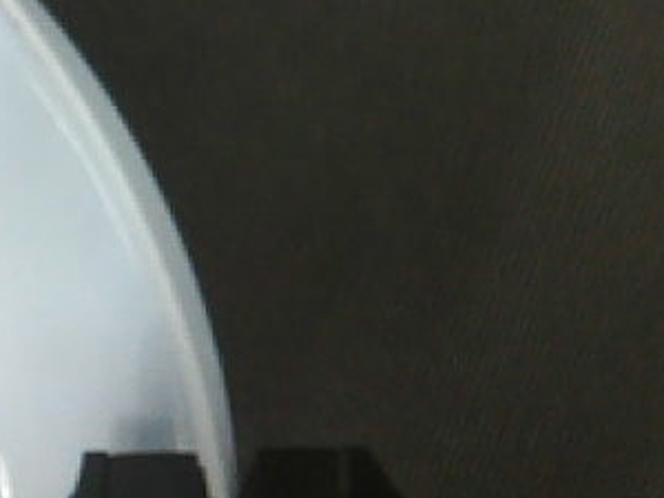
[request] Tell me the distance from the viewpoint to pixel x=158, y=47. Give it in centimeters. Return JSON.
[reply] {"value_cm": 30.9}
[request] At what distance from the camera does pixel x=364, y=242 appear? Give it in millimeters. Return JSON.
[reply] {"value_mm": 308}
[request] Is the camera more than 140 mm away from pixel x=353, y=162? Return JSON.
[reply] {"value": true}
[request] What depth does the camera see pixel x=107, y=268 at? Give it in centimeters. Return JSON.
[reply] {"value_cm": 13.2}
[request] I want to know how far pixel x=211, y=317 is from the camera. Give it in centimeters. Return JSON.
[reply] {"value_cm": 30.0}
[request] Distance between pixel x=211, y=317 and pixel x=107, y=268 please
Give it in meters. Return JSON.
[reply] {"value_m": 0.169}
